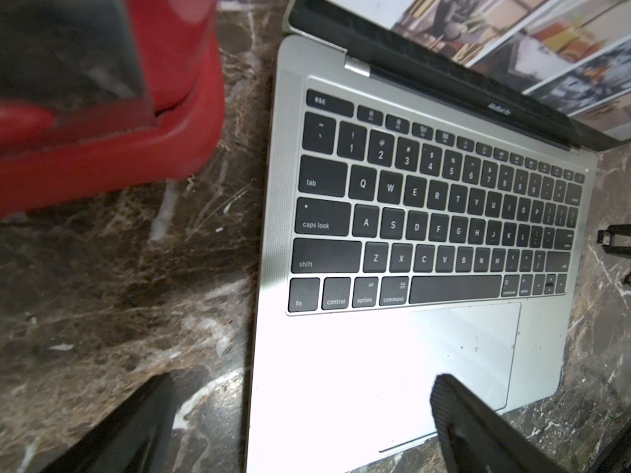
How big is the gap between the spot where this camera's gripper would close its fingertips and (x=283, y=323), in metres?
0.039

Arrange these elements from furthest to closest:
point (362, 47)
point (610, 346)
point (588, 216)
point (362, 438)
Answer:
point (610, 346)
point (588, 216)
point (362, 438)
point (362, 47)

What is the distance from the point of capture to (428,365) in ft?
0.599

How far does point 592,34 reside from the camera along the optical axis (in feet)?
0.429

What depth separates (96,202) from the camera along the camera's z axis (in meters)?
0.097

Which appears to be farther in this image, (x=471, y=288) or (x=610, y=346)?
(x=610, y=346)

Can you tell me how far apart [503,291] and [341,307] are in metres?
0.146

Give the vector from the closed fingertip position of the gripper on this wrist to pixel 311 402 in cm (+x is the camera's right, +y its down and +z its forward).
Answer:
(0.3, 3.6, 5.2)

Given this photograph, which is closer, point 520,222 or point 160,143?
point 160,143

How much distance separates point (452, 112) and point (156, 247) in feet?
0.577

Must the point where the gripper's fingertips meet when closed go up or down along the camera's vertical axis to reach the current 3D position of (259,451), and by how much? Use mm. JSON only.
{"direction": "down", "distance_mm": 54}

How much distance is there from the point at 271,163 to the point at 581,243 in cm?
30.1

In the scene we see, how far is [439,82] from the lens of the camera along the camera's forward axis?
15.2cm

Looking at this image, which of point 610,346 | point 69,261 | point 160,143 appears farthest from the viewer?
point 610,346

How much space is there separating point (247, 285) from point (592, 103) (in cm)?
24.0

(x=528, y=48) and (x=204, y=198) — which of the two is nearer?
(x=204, y=198)

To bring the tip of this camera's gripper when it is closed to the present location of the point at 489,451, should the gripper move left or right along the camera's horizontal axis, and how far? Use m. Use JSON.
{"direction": "right", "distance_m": 0.049}

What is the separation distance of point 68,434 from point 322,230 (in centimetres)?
13.3

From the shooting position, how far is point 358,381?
158mm

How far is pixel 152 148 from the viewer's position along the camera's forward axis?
2.78 inches

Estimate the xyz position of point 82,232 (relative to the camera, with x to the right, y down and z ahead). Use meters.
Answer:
(-0.089, -0.001, 0.096)

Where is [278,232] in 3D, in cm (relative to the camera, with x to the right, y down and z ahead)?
(-1.8, -0.2, 12.4)

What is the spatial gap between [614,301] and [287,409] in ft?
1.375

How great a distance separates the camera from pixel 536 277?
0.231m

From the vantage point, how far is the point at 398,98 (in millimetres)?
144

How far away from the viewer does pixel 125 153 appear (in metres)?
0.067

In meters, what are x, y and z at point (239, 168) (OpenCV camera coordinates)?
(-0.035, -0.029, 0.120)
